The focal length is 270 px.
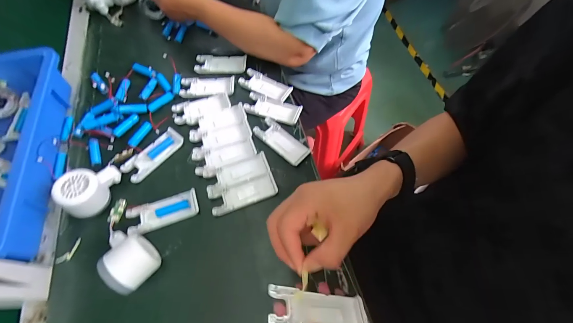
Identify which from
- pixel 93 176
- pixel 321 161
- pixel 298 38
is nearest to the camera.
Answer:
pixel 93 176

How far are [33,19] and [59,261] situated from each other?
1.45m

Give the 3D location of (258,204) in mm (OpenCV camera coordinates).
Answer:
(-45, 67, 421)

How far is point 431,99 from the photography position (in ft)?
5.16

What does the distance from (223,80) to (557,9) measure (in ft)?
1.57

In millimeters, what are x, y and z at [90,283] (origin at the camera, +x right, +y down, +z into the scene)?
(-266, 166, 363)

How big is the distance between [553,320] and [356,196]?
20.2cm

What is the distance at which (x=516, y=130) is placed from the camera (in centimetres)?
27.2

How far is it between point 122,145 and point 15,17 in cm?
134.7

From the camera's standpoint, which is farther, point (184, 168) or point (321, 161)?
point (321, 161)

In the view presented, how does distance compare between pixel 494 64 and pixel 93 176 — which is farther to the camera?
pixel 93 176

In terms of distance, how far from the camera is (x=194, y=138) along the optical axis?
0.47m

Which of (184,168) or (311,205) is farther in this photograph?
(184,168)

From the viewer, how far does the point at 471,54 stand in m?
1.46

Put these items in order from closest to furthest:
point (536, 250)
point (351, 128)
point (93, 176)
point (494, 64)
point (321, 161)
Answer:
1. point (536, 250)
2. point (494, 64)
3. point (93, 176)
4. point (321, 161)
5. point (351, 128)

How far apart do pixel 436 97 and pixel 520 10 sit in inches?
20.30

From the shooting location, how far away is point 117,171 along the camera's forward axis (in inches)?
16.87

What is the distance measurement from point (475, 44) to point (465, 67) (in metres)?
0.28

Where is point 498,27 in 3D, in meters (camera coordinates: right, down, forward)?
(1.065, -0.671, 1.341)

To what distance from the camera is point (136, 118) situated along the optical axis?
49.5 cm

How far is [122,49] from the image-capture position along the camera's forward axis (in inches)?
24.64

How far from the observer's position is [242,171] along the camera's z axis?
44.5 centimetres

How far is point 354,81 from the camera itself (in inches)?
29.32
